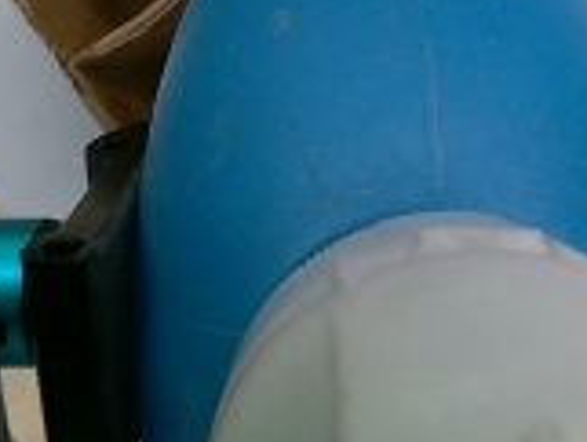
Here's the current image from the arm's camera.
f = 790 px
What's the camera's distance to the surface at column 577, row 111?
3.4 inches.
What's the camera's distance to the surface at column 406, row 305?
2.3 inches.
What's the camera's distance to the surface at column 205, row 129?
3.4 inches.
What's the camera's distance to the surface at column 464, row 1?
3.4 inches.
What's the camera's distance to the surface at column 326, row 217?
3.1 inches.
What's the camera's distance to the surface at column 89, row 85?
10.2 inches.
